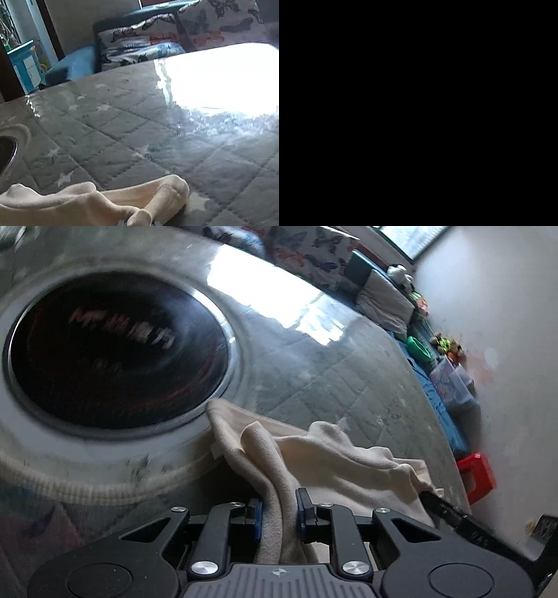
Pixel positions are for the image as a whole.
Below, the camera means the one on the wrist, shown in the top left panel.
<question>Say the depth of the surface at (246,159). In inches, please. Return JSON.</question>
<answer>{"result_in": 8.3}</answer>
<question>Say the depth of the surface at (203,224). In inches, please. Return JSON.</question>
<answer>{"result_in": 6.5}</answer>
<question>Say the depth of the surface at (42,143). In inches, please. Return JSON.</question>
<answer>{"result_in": 13.9}</answer>
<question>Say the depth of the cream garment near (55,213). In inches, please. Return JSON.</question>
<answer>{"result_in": 6.8}</answer>
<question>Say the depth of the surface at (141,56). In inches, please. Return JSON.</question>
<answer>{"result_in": 65.9}</answer>
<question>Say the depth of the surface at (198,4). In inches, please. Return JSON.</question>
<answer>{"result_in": 68.1}</answer>
